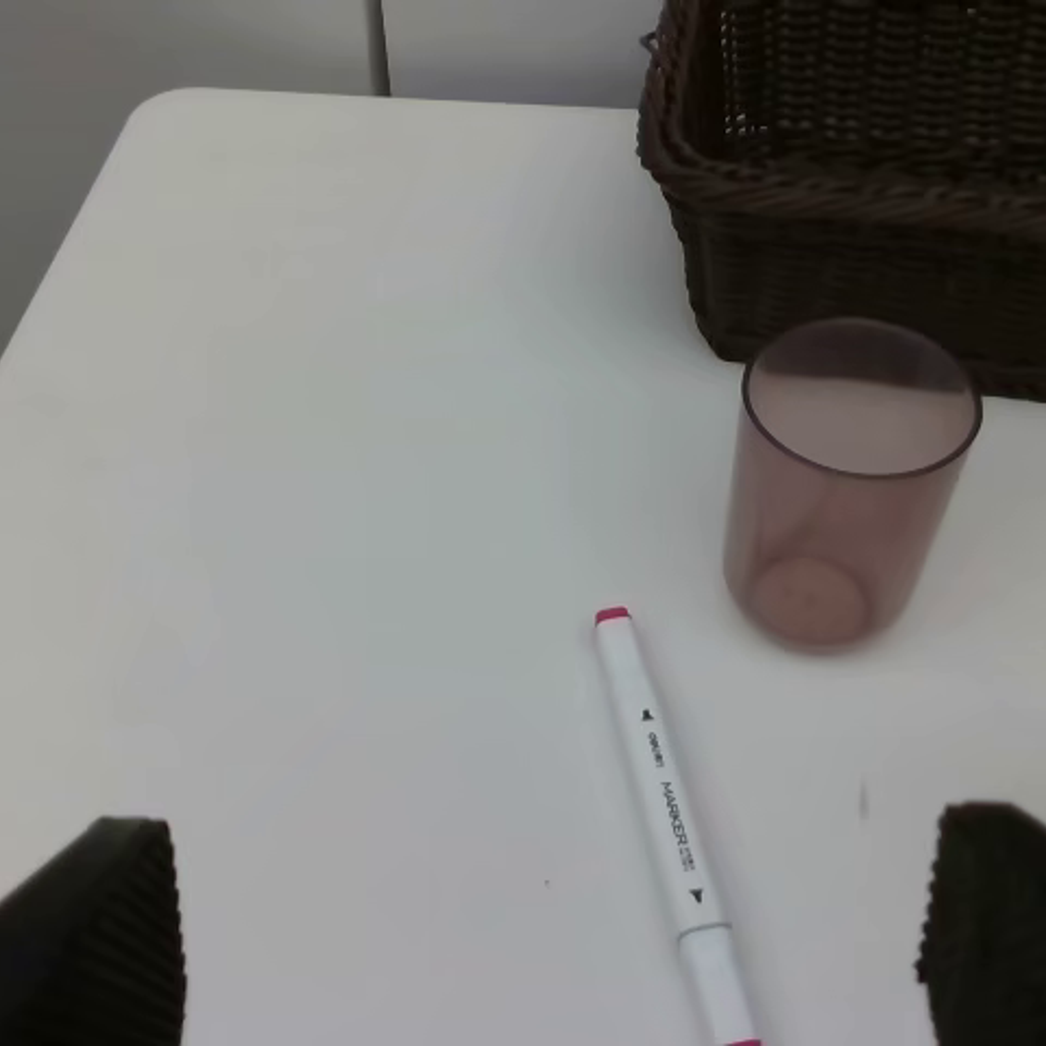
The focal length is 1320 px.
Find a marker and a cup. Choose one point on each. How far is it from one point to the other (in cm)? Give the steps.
Marker: pixel (670, 820), depth ≈ 35.8 cm
Cup: pixel (848, 480), depth ≈ 34.0 cm
Offset in the image plane ≈ 10.1 cm
Depth offset = 35.8 - 34.0 = 1.8 cm
Total distance = sqrt(offset in the image plane^2 + depth offset^2) = sqrt(10.1^2 + 1.8^2) = 10.3 cm
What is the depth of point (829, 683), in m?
0.399
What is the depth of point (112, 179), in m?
0.577
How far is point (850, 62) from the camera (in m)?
0.558
